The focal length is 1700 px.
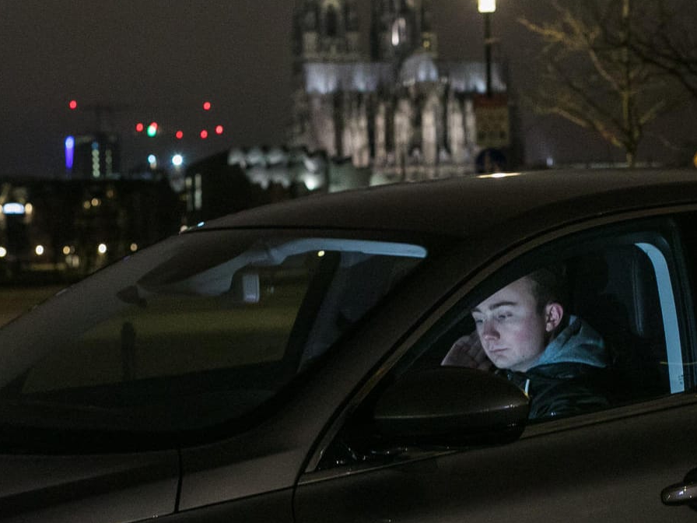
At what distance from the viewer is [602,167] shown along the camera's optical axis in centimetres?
443

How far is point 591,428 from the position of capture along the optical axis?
142 inches

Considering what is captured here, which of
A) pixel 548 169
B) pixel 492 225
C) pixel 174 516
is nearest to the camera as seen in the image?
pixel 174 516

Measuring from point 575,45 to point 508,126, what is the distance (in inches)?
99.5

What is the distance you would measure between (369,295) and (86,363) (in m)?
2.02

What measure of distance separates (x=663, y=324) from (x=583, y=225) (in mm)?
308

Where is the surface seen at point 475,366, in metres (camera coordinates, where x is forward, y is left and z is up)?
(4.22, -0.32, -0.26)

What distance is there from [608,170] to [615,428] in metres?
0.97

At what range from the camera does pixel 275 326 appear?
25.0 metres

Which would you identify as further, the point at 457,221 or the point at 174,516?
the point at 457,221

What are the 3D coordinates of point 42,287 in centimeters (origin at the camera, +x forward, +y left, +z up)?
(4930, 867, -75)

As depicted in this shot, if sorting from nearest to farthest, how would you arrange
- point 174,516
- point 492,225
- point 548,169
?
point 174,516 → point 492,225 → point 548,169

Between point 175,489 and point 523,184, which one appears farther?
point 523,184

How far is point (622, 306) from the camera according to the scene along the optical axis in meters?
4.06

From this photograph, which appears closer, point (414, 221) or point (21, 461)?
point (21, 461)

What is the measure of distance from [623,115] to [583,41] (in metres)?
1.88

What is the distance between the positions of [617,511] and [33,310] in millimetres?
1816

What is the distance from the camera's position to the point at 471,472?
3404mm

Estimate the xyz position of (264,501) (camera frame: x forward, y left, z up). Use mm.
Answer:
(3203, 157, -451)

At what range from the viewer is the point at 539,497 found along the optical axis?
3.43 meters

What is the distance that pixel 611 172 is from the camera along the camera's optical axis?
4294mm

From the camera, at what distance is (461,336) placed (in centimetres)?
418

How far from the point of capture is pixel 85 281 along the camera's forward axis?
4661 mm
